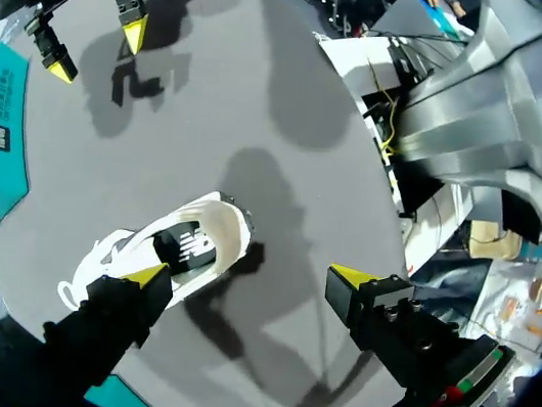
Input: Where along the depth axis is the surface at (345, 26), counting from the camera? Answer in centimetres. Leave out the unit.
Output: 103.0
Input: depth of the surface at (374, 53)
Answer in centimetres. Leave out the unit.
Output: 56.1
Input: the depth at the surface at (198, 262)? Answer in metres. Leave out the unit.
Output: 0.240
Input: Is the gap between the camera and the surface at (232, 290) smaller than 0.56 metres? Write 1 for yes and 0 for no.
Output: 1
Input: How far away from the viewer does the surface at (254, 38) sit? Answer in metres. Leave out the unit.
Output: 0.278
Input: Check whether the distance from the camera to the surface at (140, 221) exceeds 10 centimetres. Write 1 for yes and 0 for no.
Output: 1
